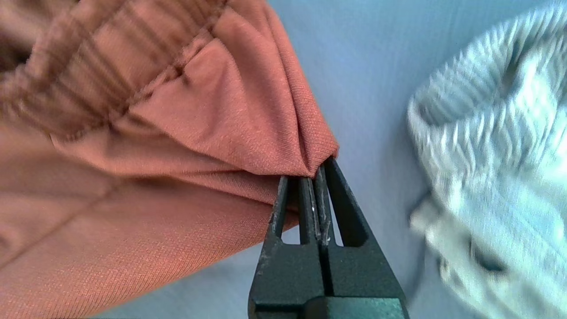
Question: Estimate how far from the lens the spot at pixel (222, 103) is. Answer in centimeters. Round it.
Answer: ~16 cm.

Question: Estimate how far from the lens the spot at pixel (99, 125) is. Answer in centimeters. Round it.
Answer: ~19 cm.

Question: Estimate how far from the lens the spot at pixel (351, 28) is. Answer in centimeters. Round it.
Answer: ~24 cm.

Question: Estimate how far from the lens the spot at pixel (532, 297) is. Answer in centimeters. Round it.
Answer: ~20 cm.

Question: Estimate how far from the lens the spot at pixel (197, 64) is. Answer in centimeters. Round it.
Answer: ~18 cm.

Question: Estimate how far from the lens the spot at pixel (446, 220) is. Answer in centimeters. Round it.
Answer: ~22 cm.

